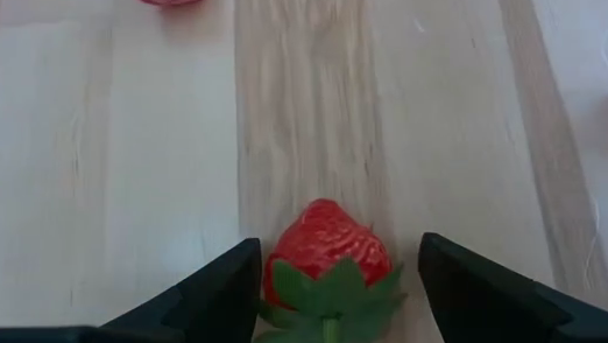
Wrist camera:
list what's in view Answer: strawberry, black gripper fingers, wood-grain surface, partial red object at top edge
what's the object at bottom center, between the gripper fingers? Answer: It's a red strawberry with green leaves, possibly a toy.
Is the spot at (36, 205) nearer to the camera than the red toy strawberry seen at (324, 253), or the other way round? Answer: red toy strawberry seen at (324, 253)
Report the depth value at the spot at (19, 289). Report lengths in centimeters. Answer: 12.1
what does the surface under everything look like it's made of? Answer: wood, or a wood-look laminate
